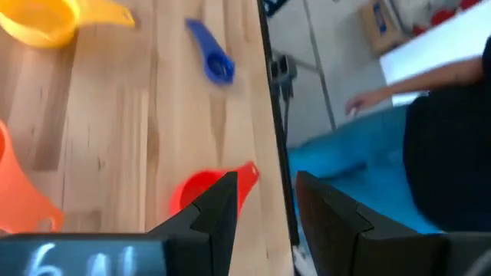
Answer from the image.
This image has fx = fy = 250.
**Question:** Along the horizontal axis of the image, is the red measuring cup seen at (198,183) left or right of the orange cup seen at (28,208)? Format: JSON
**Answer:** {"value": "right"}

**Question:** Tell me: right or left, which direction moves the gripper away from the yellow plastic measuring cup seen at (41,21)? Format: JSON
**Answer:** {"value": "right"}

**Question:** If the orange cup seen at (28,208) were slid to the yellow plastic measuring cup seen at (41,21), which way would it move in the image, down or up? Format: JSON
**Answer:** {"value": "up"}

**Question:** is the red measuring cup seen at (198,183) down or up from the yellow plastic measuring cup seen at (41,21) in the frame
Format: JSON
**Answer:** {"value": "down"}

**Question:** With respect to the red measuring cup seen at (198,183), where is the orange cup seen at (28,208) in depth from the camera: closer or farther? Format: JSON
**Answer:** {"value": "closer"}

